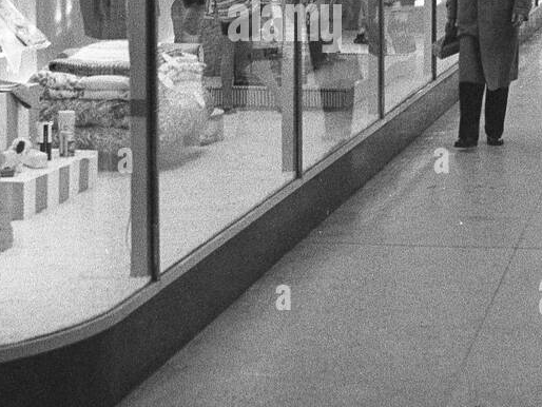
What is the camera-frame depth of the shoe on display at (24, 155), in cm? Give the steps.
Opposite edges: (1, 159), (49, 159)
Actual size across the view ≈ 19.6 cm
Size in the image = 49 - 1 = 48 px
Focal length ≈ 1760 px
Depth = focal length * actual size / size in the image = 1760 * 19.6 / 48 = 718.7 cm
